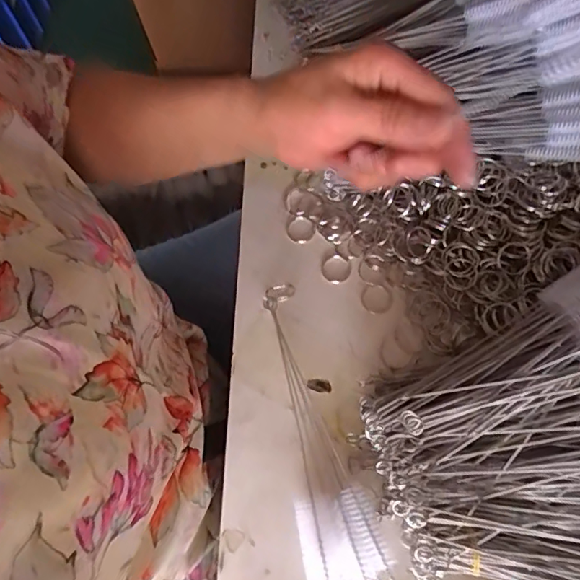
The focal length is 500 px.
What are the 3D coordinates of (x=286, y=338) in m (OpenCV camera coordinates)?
(-0.003, 0.038, 0.387)

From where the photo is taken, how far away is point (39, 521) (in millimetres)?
191

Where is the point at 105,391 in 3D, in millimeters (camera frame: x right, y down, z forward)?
(-88, 48, 240)

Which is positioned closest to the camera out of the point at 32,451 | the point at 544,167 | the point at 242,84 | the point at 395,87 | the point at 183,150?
the point at 32,451

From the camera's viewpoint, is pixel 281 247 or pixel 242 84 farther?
pixel 281 247

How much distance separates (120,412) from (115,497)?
37 millimetres

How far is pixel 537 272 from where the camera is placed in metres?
0.368

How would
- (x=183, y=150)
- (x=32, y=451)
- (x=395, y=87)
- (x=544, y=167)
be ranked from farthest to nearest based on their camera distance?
1. (x=544, y=167)
2. (x=183, y=150)
3. (x=395, y=87)
4. (x=32, y=451)

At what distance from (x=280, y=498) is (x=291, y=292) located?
14.7cm

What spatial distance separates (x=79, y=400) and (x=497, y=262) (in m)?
0.301

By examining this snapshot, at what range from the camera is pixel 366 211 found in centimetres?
41.7

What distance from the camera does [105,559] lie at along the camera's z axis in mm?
216

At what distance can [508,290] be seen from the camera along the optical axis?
0.371m

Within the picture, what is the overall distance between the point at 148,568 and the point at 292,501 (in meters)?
0.096

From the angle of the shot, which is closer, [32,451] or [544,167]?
[32,451]

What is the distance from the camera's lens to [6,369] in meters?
0.198

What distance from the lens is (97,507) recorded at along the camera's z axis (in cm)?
21.3

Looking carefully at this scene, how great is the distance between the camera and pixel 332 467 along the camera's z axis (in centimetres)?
34.1

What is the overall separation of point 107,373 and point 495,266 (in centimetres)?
28.4

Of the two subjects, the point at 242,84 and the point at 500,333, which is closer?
the point at 242,84

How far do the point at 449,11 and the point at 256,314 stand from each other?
0.312 meters

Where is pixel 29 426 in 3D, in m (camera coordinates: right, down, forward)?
(-0.102, 0.053, 0.198)

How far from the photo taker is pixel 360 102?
238 millimetres
